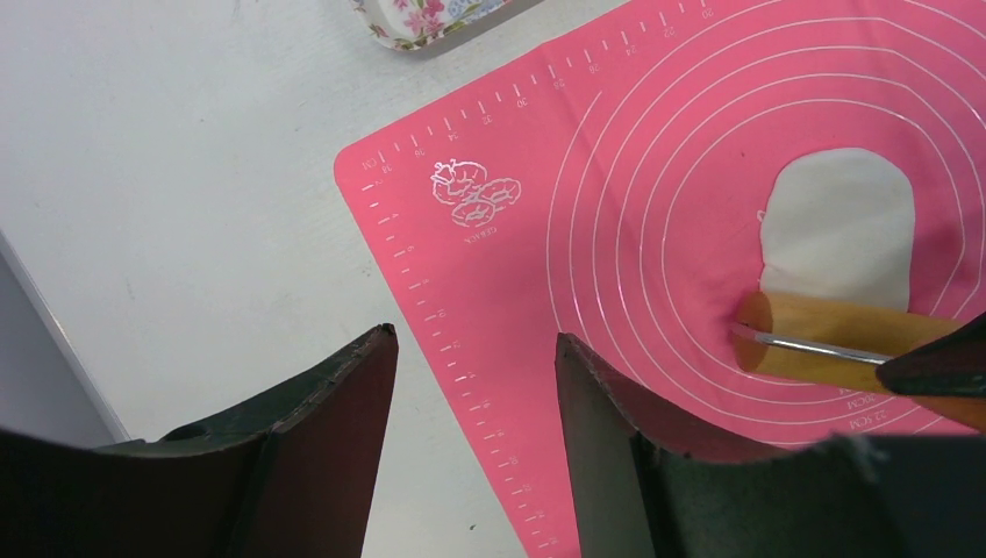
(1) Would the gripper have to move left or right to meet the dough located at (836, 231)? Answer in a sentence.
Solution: The side of the gripper that the dough located at (836, 231) is on is the right.
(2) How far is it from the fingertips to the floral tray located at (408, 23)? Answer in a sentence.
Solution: The floral tray located at (408, 23) sits 17.9 centimeters from the gripper's fingertips.
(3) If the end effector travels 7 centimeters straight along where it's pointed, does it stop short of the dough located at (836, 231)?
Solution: Yes
